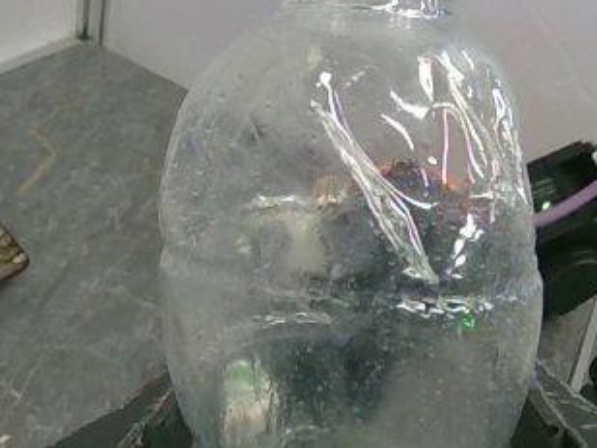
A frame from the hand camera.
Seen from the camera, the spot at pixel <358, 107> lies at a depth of nine centimetres.
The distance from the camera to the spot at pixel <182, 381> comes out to ten centimetres.
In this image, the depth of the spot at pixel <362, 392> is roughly nine centimetres.
